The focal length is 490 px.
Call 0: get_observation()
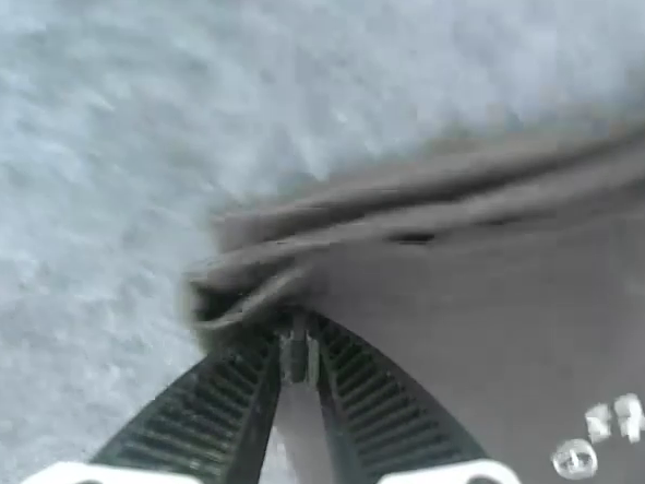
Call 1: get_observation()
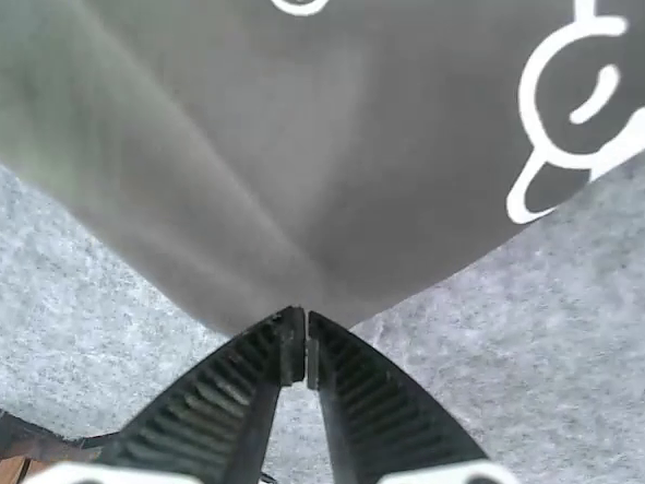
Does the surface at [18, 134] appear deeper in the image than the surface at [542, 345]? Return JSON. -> {"value": false}
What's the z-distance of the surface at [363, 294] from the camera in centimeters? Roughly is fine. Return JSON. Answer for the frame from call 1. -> {"value_cm": 16}
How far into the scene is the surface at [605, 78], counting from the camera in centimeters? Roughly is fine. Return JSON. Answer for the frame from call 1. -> {"value_cm": 11}
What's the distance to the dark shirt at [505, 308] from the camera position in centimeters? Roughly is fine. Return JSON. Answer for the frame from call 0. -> {"value_cm": 14}
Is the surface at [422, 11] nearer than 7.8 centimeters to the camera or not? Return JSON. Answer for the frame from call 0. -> {"value": false}
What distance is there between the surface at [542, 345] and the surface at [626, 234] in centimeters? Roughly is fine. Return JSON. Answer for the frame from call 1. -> {"value_cm": 5}
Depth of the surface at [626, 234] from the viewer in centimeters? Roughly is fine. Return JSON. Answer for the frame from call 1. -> {"value_cm": 14}
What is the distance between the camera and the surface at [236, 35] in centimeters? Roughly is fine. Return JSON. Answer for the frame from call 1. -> {"value_cm": 12}
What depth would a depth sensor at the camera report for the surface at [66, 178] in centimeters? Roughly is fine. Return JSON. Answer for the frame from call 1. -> {"value_cm": 15}
